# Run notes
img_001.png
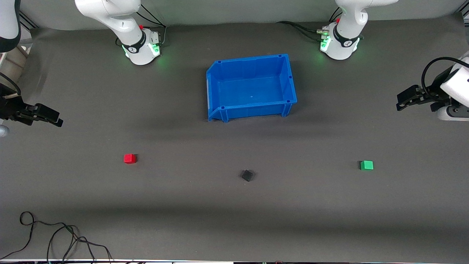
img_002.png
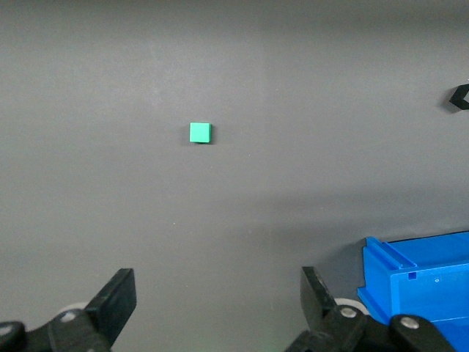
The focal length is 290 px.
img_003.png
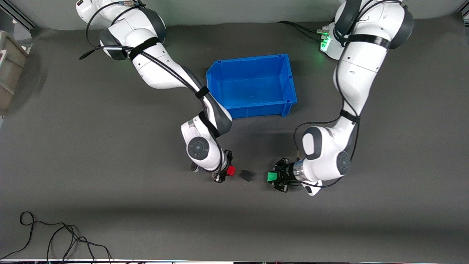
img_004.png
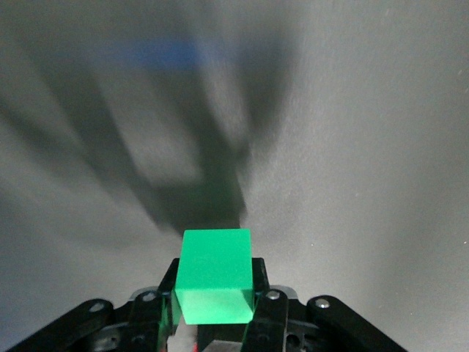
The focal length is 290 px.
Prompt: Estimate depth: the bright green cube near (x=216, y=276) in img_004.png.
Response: Depth: 13.3 cm.

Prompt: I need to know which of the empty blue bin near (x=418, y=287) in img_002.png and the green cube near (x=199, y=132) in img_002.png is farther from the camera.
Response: The empty blue bin sits farther back.

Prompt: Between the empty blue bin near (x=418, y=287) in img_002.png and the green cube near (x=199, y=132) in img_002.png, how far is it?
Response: It comes to 57.8 cm.

